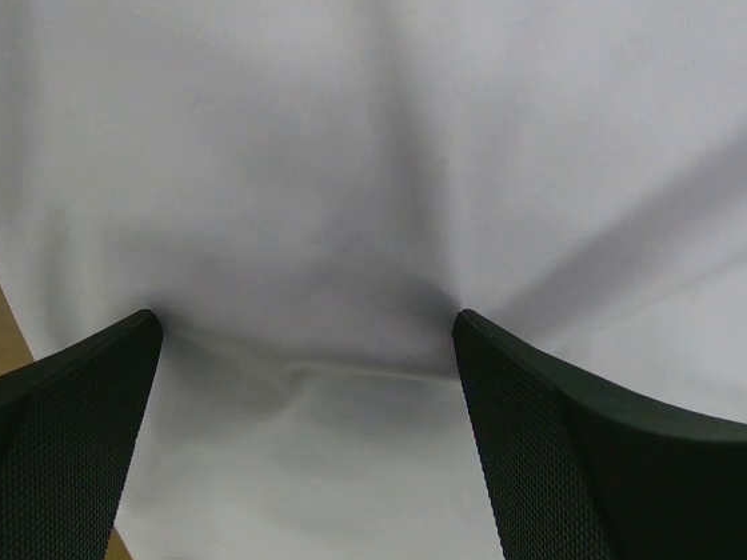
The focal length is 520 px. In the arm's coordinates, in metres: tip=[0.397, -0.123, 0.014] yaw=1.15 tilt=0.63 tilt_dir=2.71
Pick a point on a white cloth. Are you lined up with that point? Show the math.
White cloth: at (308, 144)
Where the gripper would land if it went straight down: (302, 321)
Error right in the picture ≈ 0.002 m
Error up in the picture ≈ 0.049 m
Picture right, in the arm's axes = (cos(yaw), sin(yaw)) = (cos(1.15), sin(1.15)) = (0.408, 0.913)
Picture up, in the arm's axes = (-sin(yaw), cos(yaw)) = (-0.913, 0.408)
Move = error right * picture right + error up * picture up = 0.002 * (0.408, 0.913) + 0.049 * (-0.913, 0.408) = (-0.044, 0.022) m
Goal = tip + move = (0.397, -0.123) + (-0.044, 0.022) = (0.353, -0.101) m
Length of the move = sqrt((-0.044)^2 + 0.022^2) = 0.049 m
Lined up (within 0.02 m)? 0.049 >= 0.02, so no
